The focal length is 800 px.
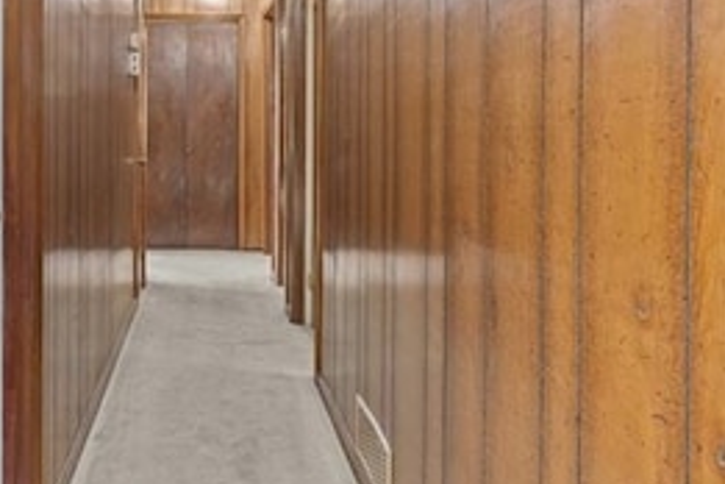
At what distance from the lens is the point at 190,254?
6.84 metres

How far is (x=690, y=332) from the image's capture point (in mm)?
935

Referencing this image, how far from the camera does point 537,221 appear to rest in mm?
1269

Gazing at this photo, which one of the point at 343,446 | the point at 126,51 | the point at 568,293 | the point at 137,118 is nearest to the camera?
the point at 568,293

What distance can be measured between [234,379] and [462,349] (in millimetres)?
2152

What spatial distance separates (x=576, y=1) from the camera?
1113 mm

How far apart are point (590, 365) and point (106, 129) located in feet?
8.35

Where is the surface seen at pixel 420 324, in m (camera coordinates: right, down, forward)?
(0.12, 0.18, 1.92)

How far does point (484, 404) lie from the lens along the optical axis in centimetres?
152

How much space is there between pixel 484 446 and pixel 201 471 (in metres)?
1.39

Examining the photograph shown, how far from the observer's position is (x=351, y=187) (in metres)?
2.83

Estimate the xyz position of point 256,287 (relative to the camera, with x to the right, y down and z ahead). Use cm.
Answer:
(-76, 30, 551)

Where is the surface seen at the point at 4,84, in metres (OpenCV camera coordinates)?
(-0.87, -0.38, 1.78)

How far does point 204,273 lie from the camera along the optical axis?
19.6ft

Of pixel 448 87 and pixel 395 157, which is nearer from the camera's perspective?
pixel 448 87

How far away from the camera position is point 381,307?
234 centimetres

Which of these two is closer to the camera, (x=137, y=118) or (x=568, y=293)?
(x=568, y=293)

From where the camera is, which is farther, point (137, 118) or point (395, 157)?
point (137, 118)

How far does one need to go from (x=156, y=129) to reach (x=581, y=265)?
6133 millimetres

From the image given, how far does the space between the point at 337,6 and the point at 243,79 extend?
3975 millimetres

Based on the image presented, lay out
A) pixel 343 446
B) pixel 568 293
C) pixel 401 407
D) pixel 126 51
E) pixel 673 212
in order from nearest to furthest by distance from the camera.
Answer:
pixel 673 212
pixel 568 293
pixel 401 407
pixel 343 446
pixel 126 51

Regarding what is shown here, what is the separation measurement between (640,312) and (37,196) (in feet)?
4.82

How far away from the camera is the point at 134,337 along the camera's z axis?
13.6 feet
